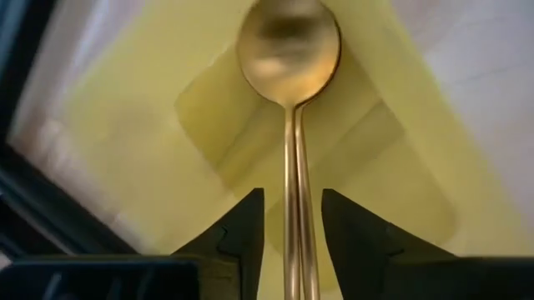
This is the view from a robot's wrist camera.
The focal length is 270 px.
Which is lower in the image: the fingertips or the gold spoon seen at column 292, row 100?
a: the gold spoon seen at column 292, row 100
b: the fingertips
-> b: the fingertips
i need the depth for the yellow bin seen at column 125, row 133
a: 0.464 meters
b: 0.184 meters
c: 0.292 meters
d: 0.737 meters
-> b: 0.184 meters
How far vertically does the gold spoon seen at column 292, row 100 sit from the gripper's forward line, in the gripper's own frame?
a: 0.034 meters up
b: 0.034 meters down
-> a: 0.034 meters up
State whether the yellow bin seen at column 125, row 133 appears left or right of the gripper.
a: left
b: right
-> a: left
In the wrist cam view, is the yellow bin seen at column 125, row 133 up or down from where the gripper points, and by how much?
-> 0.005 meters up.
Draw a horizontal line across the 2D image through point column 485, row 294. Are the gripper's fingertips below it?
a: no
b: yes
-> a: no
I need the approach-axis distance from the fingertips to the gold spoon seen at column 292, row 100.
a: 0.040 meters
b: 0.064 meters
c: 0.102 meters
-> a: 0.040 meters
